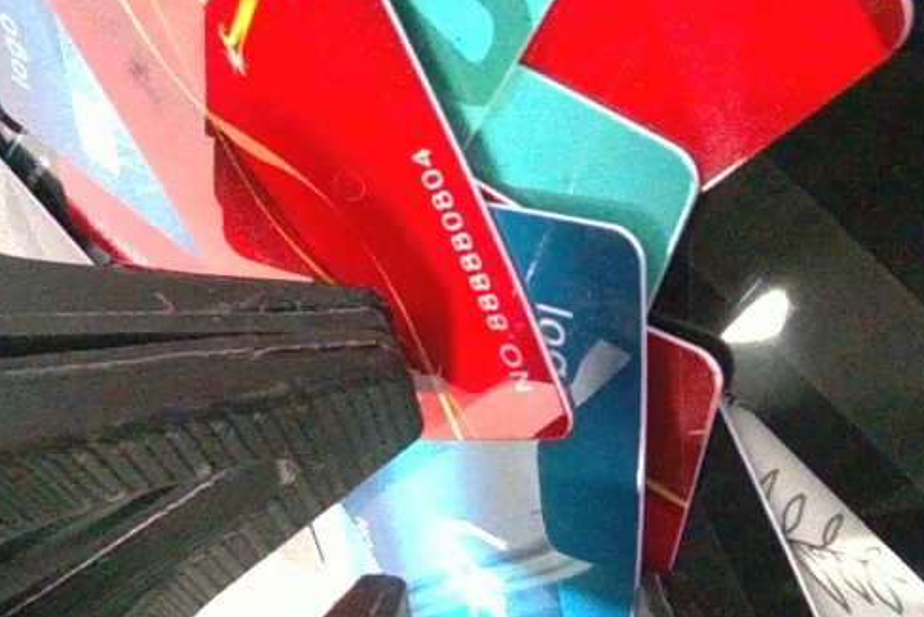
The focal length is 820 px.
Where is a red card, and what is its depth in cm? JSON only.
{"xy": [727, 14], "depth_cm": 5.9}
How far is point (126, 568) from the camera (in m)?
0.085
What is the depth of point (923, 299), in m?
0.064
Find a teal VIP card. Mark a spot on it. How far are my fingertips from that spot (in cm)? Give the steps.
Where the fingertips would meet: at (532, 614), depth ≈ 9.5 cm
Teal VIP card: at (575, 164), depth ≈ 7.2 cm
Forward = object depth − fingertip depth = 7.2 − 9.5 = -2.3 cm
Right of the fingertips ≈ 0.3 cm
Down from the fingertips ≈ -4.8 cm
Distance = √(forward² + right² + down²) = √((-2.3)² + 0.3² + (-4.8)²) = 5.3 cm
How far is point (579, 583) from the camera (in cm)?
9.7
